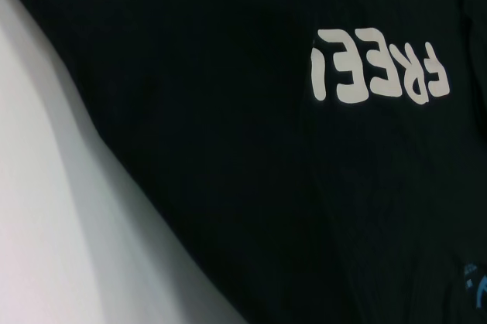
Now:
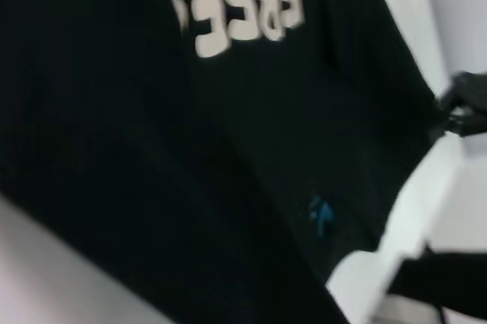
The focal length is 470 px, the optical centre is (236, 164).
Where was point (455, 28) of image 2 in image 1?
out of view
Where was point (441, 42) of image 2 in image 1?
out of view
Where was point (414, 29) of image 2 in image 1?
out of view
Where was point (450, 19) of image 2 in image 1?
out of view
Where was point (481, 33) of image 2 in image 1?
out of view
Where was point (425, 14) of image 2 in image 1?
out of view
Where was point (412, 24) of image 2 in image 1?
out of view
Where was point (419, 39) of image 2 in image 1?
out of view
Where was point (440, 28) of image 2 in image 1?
out of view
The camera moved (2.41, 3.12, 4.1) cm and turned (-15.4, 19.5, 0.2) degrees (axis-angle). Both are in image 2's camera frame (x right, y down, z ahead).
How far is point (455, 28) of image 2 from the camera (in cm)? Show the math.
In image 1: out of view, so can't triangulate
Estimated depth ≈ 79.3 cm
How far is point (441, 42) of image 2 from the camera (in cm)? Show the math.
In image 1: out of view, so can't triangulate
Estimated depth ≈ 80.8 cm
